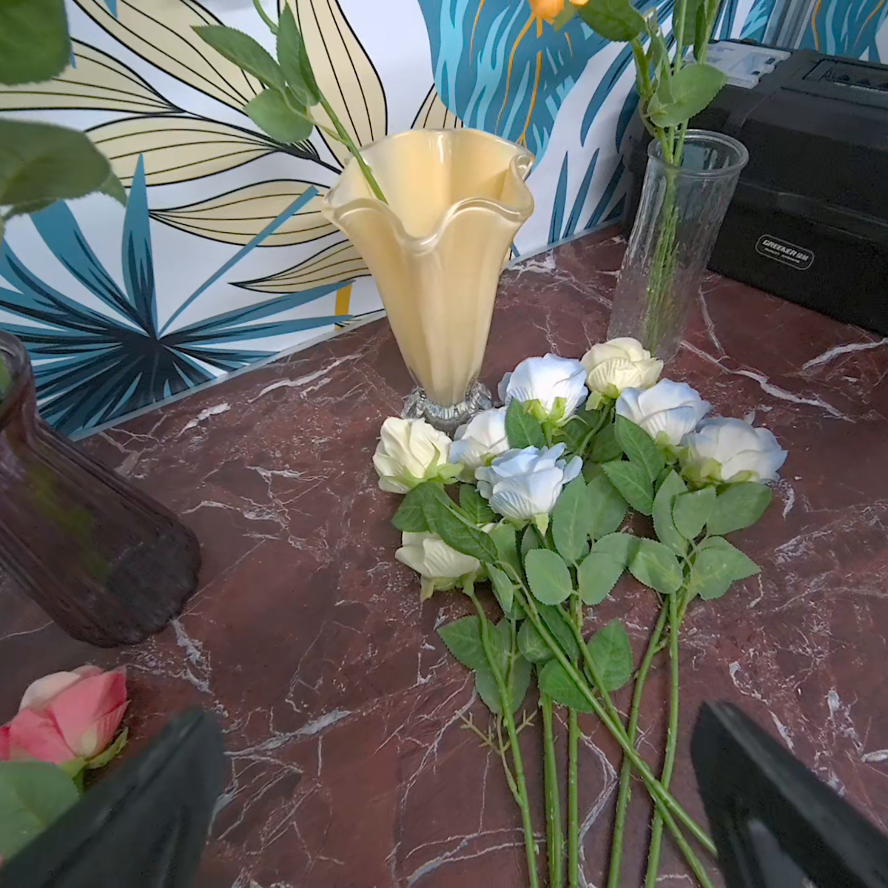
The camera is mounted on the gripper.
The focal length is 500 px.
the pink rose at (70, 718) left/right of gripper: Left
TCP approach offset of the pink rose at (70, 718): 14.3 cm
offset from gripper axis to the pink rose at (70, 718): Left 24.2 cm, down 19.8 cm
